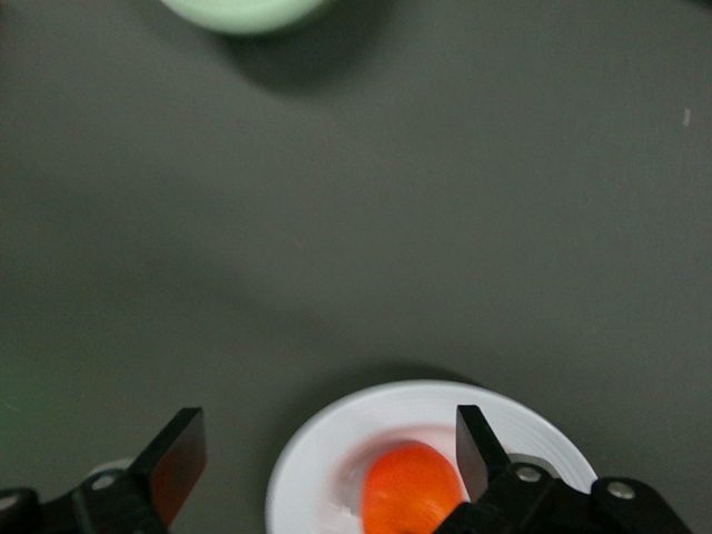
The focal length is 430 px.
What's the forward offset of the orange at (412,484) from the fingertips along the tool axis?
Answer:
8.3 centimeters.
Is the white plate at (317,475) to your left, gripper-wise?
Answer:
Yes.
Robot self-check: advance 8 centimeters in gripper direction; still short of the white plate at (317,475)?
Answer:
Yes.
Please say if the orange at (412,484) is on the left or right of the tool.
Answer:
Right.
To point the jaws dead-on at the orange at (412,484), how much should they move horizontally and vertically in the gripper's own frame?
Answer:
4.1 centimeters right, then 7.1 centimeters down.
